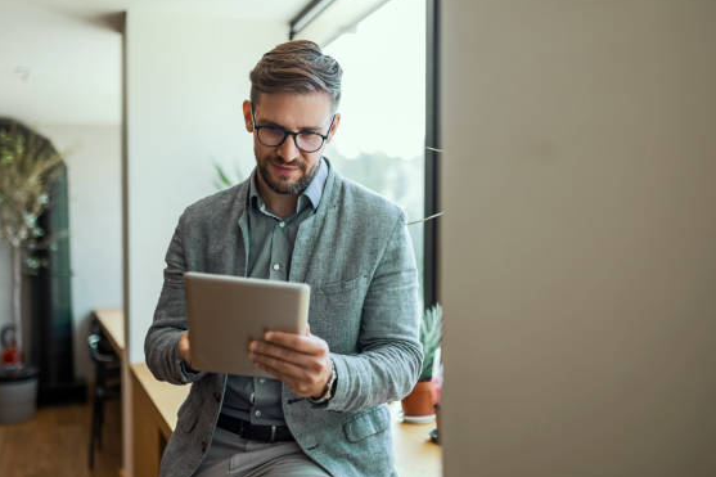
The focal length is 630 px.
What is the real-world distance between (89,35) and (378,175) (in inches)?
75.6

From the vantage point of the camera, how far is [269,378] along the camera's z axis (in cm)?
139

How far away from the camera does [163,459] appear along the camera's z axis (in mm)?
1478

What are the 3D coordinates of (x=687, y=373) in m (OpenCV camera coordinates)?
(0.32, 0.13, 0.61)

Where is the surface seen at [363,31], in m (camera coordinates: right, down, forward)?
(0.03, -1.04, 3.13)

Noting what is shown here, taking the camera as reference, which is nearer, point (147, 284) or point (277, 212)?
point (277, 212)

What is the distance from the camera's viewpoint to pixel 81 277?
21.6 ft

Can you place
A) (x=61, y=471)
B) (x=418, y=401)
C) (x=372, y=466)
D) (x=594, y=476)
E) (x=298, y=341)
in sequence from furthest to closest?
(x=61, y=471) → (x=418, y=401) → (x=372, y=466) → (x=298, y=341) → (x=594, y=476)

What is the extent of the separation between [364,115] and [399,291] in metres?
1.81

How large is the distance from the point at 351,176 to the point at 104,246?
14.2 feet

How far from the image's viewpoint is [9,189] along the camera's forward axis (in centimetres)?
591

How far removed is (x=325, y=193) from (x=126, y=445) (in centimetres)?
278

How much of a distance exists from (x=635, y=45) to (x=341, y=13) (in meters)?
2.58

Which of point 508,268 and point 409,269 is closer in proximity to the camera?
point 508,268

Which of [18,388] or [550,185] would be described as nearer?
[550,185]

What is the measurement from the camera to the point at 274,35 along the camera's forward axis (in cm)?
336

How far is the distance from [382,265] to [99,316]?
5030 mm

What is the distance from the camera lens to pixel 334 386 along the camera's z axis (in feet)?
4.02

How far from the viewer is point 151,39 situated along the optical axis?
10.2 feet

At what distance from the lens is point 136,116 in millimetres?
3095

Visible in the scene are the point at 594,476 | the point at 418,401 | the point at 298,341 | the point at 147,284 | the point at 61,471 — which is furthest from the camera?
the point at 61,471

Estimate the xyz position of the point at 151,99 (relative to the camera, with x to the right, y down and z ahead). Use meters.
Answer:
(-1.04, -0.70, 3.12)

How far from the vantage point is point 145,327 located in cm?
326
